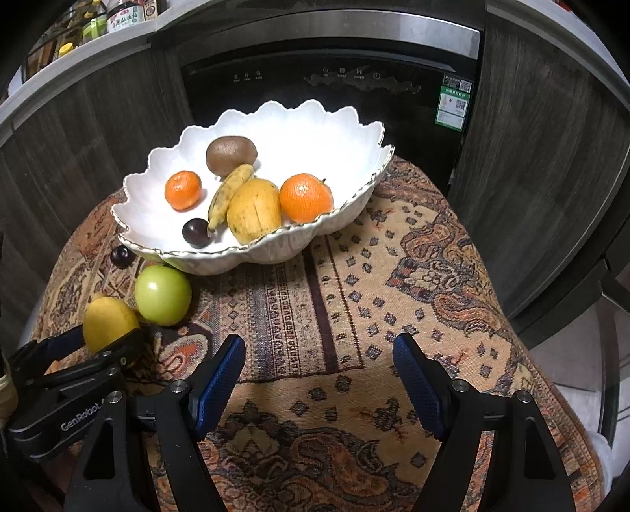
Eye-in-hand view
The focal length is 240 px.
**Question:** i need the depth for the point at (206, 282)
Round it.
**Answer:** ~20 cm.

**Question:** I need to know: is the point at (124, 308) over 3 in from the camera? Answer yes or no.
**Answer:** Yes.

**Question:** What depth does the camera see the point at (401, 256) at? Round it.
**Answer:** ~20 cm.

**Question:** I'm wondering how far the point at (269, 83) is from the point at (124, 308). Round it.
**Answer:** ~43 cm.

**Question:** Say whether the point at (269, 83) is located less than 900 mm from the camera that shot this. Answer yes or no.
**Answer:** Yes.

